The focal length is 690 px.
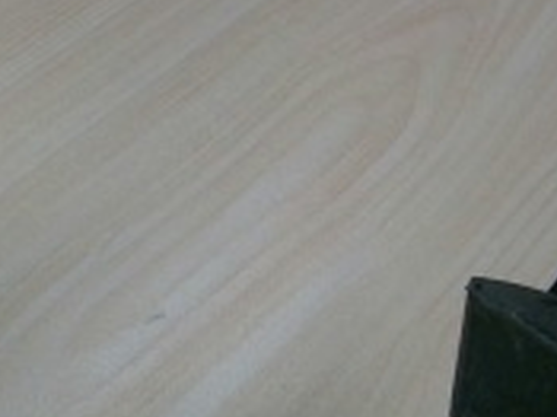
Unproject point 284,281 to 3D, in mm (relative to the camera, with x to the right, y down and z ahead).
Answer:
(1, 16, 157)

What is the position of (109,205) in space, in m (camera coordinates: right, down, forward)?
(-0.040, -0.001, 0.163)

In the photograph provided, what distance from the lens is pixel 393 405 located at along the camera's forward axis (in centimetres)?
14.2

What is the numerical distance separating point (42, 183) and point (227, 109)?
0.175 ft

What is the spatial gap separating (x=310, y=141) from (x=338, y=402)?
7.1 cm

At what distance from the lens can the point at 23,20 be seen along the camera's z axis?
7.89 inches

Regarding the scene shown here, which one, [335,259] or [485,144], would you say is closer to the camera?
[335,259]

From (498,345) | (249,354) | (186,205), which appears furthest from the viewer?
(186,205)

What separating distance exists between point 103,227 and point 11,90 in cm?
5.4

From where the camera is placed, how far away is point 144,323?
145 millimetres

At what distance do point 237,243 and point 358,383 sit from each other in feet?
0.136

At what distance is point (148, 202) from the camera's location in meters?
0.165

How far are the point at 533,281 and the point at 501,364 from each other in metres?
0.081

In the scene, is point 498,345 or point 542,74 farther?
point 542,74

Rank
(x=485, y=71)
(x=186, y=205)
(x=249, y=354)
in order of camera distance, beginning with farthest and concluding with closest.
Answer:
(x=485, y=71)
(x=186, y=205)
(x=249, y=354)

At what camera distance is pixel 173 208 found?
16.5 centimetres

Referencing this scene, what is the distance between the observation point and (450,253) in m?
0.168

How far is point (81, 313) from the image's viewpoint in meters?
0.144

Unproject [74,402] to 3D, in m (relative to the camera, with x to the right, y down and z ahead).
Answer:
(-0.041, 0.039, 0.132)

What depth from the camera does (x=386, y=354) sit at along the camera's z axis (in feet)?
0.490

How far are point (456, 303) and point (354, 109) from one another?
0.061 m

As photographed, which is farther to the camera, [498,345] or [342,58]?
[342,58]

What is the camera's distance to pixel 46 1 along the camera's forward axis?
207mm
